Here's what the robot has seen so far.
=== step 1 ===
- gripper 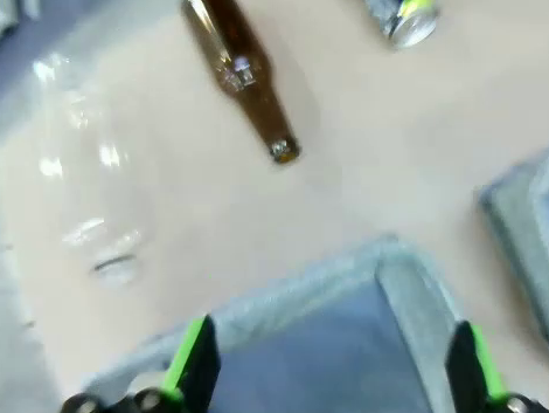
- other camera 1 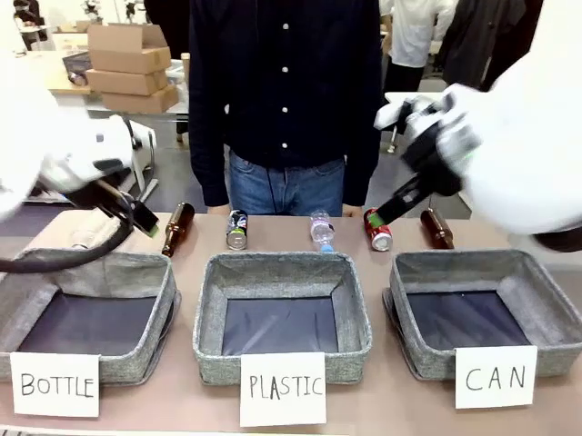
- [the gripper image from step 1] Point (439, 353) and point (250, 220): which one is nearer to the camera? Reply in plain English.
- In the comparison between point (439, 353) and point (250, 220), the closer to the camera is point (439, 353).
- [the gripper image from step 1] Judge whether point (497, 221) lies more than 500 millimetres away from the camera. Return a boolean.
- False
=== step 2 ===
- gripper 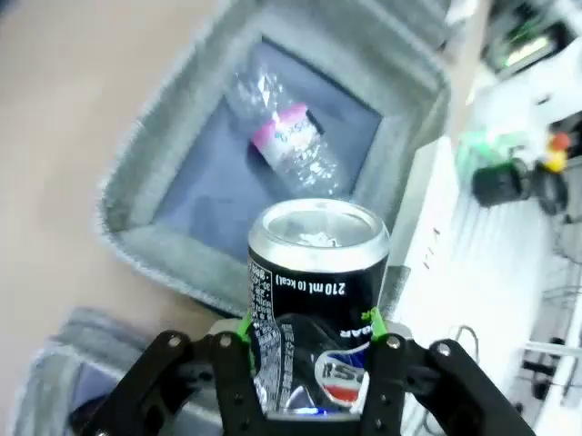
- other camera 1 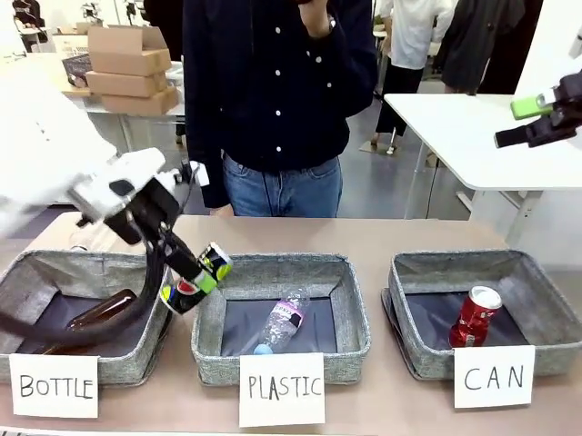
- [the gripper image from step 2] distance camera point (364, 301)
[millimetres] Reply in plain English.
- Along the camera's viewing axis, point (364, 301) is 111 millimetres out.
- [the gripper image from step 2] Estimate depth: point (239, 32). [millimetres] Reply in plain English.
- The range from the camera to point (239, 32) is 280 millimetres.
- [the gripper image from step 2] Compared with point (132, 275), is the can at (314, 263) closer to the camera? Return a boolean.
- True
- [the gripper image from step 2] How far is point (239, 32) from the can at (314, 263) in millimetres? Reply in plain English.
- The actual distance between point (239, 32) and the can at (314, 263) is close to 270 millimetres.
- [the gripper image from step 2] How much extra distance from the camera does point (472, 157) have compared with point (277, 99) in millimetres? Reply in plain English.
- The depth of point (472, 157) exceeds that of point (277, 99) by 305 millimetres.
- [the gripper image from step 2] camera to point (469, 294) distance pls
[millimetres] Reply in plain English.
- The distance from the camera to point (469, 294) is 549 millimetres.
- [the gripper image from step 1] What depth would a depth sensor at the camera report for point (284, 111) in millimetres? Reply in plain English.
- Looking through the camera, point (284, 111) is about 384 millimetres away.
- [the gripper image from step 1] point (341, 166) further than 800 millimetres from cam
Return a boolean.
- False
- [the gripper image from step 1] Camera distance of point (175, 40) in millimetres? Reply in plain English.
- The range from the camera to point (175, 40) is 425 millimetres.
